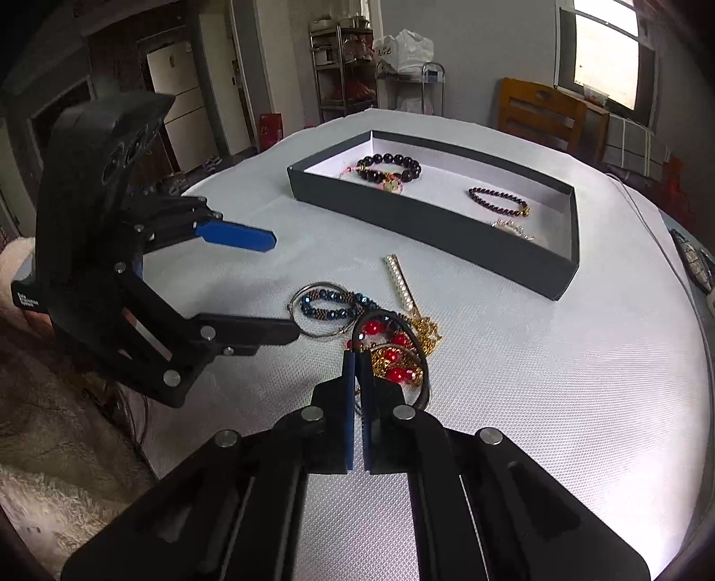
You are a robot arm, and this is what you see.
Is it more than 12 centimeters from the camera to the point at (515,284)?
Yes.
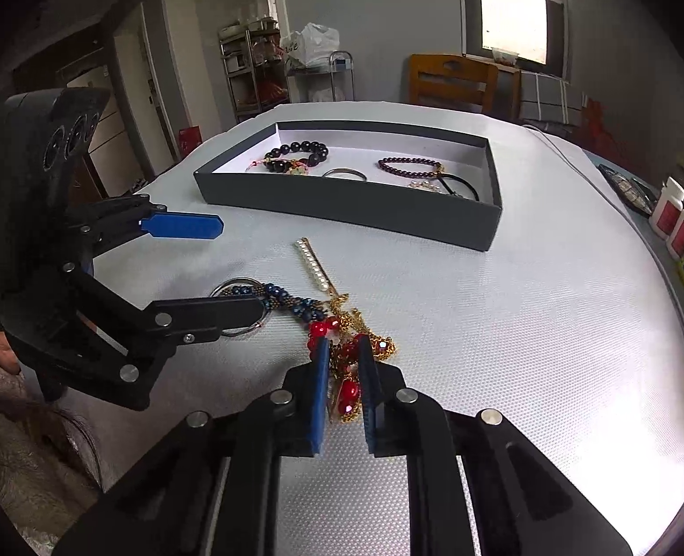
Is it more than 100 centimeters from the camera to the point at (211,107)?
Yes.
